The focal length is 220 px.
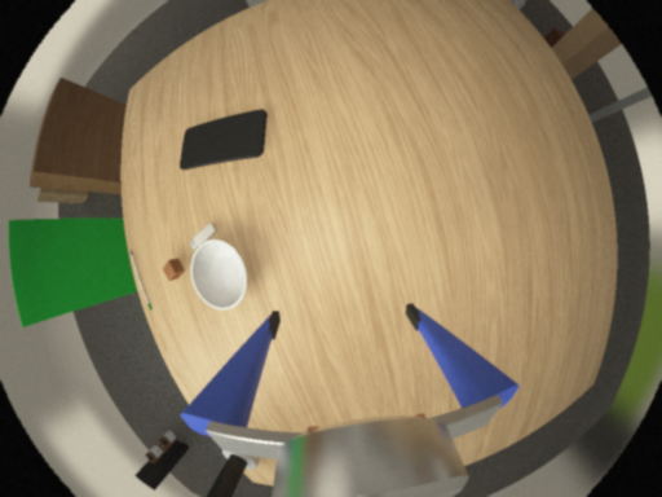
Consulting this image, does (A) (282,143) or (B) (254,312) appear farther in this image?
(B) (254,312)

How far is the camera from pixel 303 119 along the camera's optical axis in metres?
0.256

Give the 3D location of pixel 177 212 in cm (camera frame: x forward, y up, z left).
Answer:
(29.0, 5.6, 24.3)

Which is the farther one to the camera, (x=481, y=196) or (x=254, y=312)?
(x=254, y=312)

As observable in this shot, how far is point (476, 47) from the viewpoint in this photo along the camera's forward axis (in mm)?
207

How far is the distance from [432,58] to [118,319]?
287.3cm

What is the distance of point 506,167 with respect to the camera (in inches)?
8.94

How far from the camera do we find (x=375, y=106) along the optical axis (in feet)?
0.799

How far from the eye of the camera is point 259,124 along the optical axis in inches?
10.04

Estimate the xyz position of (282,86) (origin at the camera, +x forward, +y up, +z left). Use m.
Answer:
(0.255, 0.235, 0.070)

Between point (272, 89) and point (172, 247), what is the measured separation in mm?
290

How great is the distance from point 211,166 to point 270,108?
4.73 inches

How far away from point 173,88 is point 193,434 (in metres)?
2.930

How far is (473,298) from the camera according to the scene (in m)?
0.248

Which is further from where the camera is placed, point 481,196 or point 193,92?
point 193,92

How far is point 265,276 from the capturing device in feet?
0.914

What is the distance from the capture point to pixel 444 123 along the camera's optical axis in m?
0.234

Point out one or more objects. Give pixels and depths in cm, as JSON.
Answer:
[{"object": "phone", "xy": [224, 140], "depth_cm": 26.3}, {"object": "cube", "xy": [173, 269], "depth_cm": 27.2}, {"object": "bowl", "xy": [219, 275], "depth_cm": 28.3}, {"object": "plug", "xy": [203, 236], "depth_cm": 27.6}, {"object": "pen", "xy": [140, 281], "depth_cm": 30.8}]
